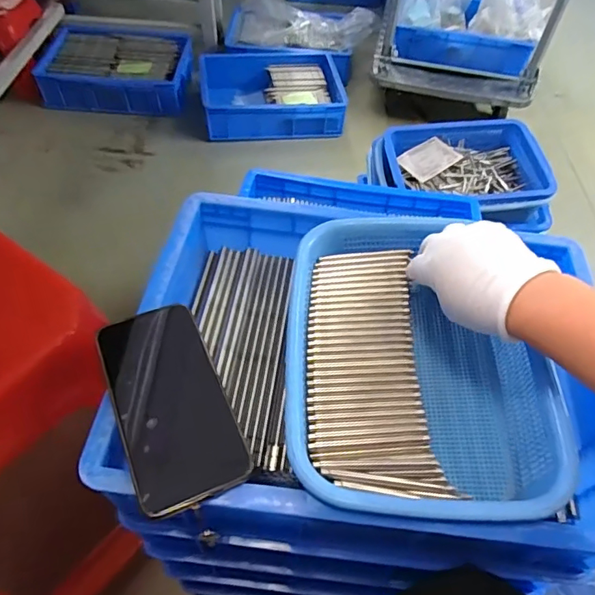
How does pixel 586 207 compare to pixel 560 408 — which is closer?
pixel 560 408

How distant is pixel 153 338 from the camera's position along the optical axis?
40.4cm

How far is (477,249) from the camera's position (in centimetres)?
40.0

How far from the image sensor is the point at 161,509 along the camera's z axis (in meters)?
0.324

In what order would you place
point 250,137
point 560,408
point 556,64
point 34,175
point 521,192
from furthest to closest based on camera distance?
point 556,64 → point 250,137 → point 34,175 → point 521,192 → point 560,408

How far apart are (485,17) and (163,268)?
4.383 feet

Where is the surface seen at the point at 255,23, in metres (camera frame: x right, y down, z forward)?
(-0.133, -0.887, 1.648)

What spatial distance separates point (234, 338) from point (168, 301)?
0.076m

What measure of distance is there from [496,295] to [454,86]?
3.971ft

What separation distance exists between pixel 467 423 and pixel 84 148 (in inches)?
50.90

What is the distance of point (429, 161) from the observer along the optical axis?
3.282 feet

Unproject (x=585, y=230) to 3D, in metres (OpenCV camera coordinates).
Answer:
(0.751, -0.175, 1.269)

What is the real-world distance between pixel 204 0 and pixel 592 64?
132.9 cm

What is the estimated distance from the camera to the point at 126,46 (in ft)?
5.151

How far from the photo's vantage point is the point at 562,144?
56.17 inches

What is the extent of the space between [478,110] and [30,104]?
4.407 ft

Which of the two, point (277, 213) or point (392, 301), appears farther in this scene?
point (277, 213)

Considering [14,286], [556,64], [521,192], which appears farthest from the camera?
[556,64]

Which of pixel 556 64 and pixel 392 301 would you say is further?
pixel 556 64

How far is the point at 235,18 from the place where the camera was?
1.683 metres

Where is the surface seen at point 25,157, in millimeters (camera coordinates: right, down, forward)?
(-708, -363, 1349)

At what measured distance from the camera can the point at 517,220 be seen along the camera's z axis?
96.4 cm

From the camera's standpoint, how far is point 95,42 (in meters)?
1.568
